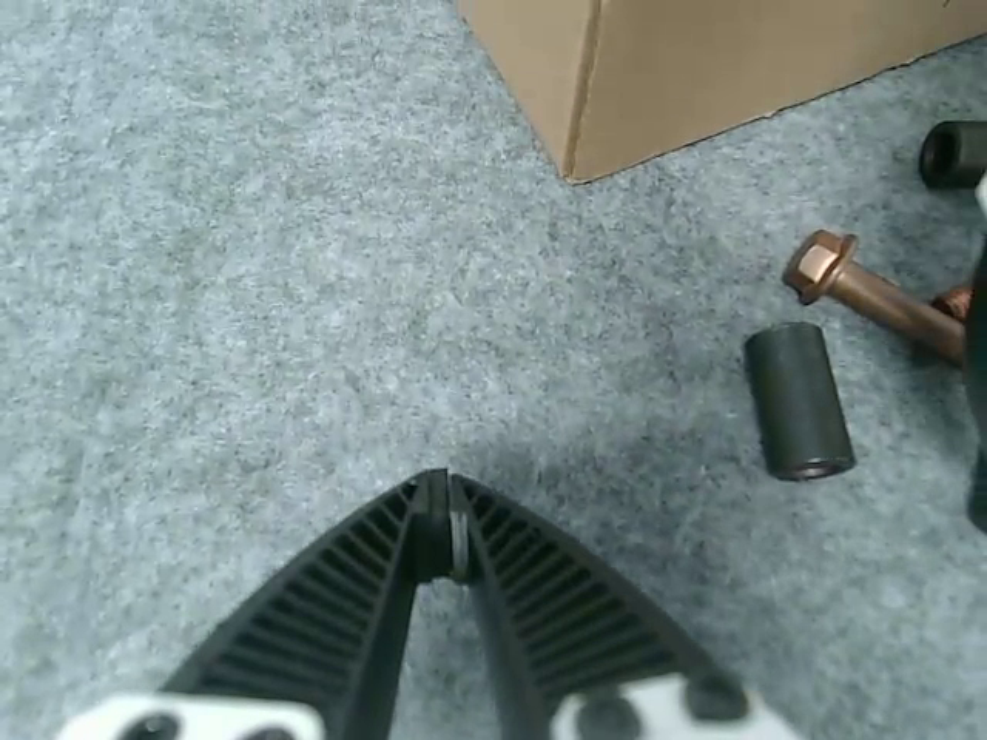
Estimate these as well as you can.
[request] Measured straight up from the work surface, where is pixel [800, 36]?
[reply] 0.031 m
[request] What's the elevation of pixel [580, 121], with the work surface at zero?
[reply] 0.026 m
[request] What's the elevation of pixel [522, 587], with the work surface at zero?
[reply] 0.067 m
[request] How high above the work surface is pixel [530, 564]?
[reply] 0.061 m
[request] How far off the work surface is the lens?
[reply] 0.164 m
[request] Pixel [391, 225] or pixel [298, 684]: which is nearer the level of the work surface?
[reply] pixel [391, 225]
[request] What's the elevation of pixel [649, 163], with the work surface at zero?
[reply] 0.000 m
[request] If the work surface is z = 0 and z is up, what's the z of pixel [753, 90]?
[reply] 0.016 m
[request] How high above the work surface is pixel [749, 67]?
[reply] 0.026 m
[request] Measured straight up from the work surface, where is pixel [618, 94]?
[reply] 0.033 m
